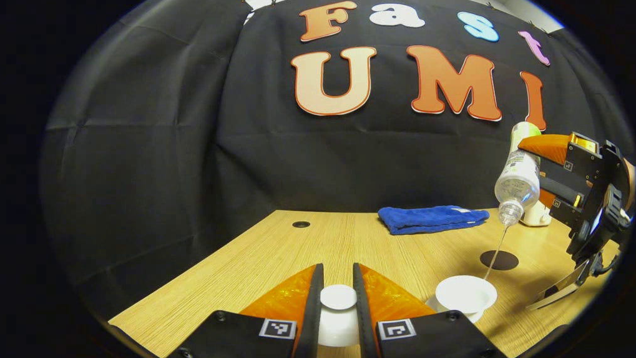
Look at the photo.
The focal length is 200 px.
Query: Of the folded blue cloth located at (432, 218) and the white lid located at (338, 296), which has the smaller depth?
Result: Between the white lid located at (338, 296) and the folded blue cloth located at (432, 218), the nearer to the camera turns out to be the white lid.
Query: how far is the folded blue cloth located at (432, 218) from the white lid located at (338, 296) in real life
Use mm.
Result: The real-world distance between the white lid located at (338, 296) and the folded blue cloth located at (432, 218) is approximately 481 mm.
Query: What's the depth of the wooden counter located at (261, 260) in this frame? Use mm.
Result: The depth of the wooden counter located at (261, 260) is 342 mm.
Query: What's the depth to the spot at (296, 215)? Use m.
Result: From where the picture was taken, the spot at (296, 215) is about 0.644 m away.
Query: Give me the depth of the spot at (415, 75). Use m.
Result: The spot at (415, 75) has a depth from the camera of 0.524 m.
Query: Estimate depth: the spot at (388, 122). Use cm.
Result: In camera coordinates, the spot at (388, 122) has a depth of 57.5 cm.
